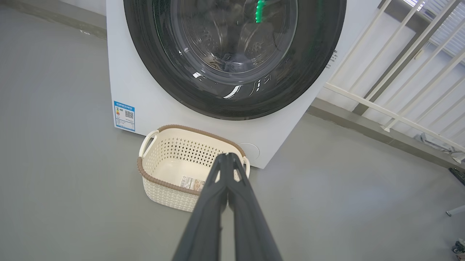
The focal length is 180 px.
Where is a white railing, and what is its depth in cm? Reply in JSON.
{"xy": [347, 91], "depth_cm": 134.7}
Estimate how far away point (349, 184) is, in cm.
82.5
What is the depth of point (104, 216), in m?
0.407
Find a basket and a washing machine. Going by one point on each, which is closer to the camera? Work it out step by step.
Basket: at (175, 161), depth ≈ 59.1 cm
Washing machine: at (223, 63), depth ≈ 47.9 cm
Comparison: 47.9 < 59.1
Answer: washing machine
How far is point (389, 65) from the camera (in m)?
1.213
